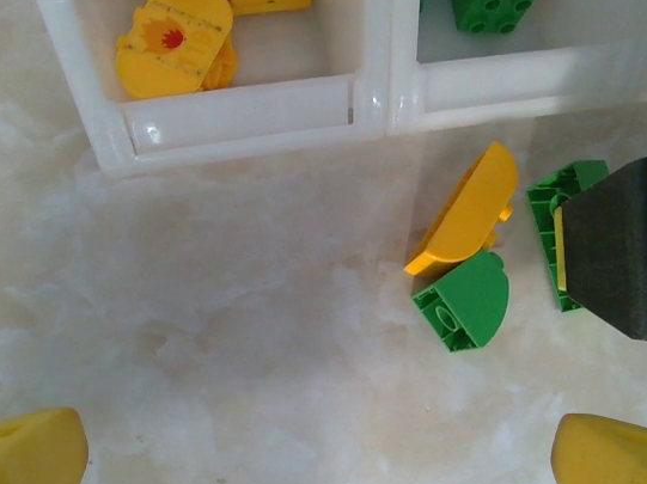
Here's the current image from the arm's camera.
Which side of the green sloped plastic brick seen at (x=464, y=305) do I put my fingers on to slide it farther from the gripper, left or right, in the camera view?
left
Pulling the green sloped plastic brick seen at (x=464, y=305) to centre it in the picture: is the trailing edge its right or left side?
right
